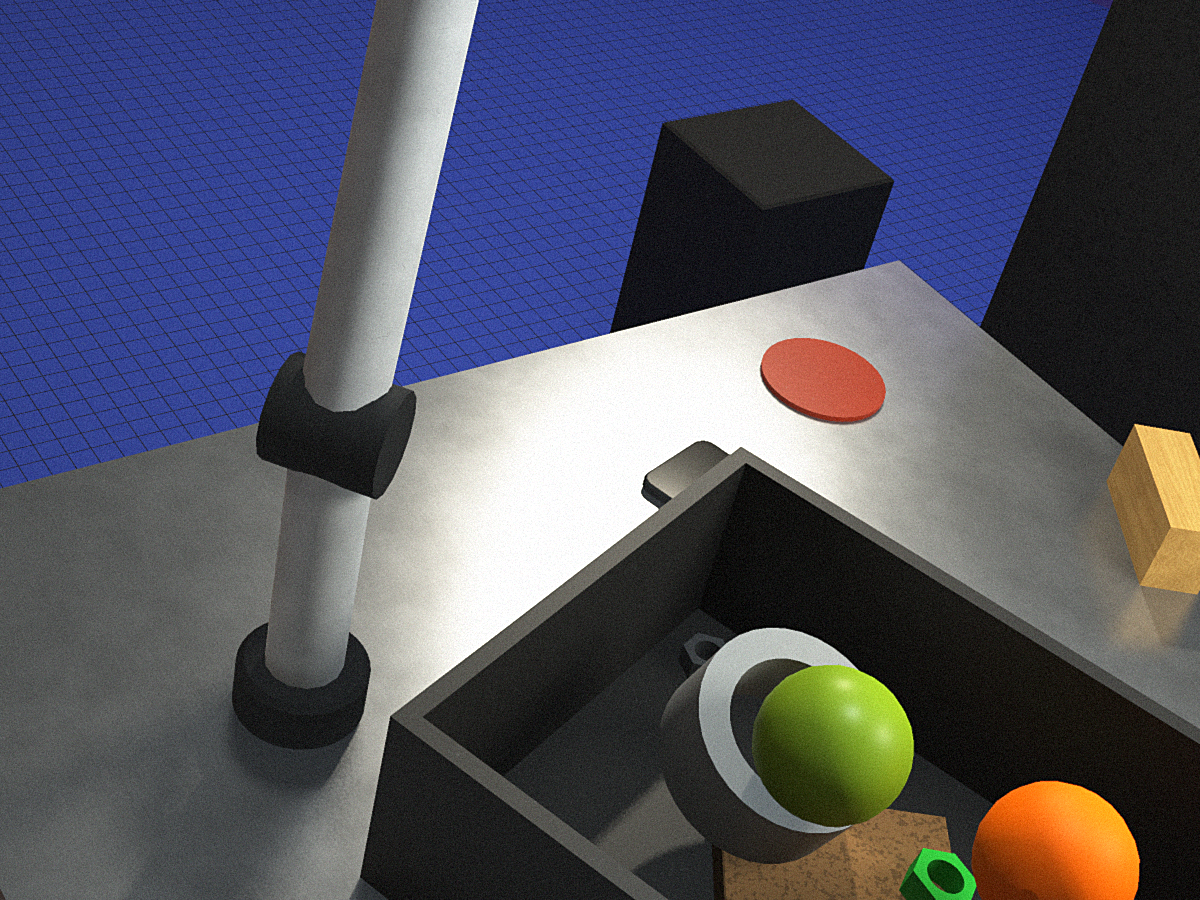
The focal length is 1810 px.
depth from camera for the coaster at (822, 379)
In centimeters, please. Close to 130.9 centimeters.
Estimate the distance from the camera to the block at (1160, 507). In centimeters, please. 119.4 centimeters.
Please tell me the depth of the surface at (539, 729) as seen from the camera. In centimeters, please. Depth: 97.5 centimeters.
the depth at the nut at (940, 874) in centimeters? It's about 93.5 centimeters away.
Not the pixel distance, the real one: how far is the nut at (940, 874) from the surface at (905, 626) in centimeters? ~14.1 centimeters
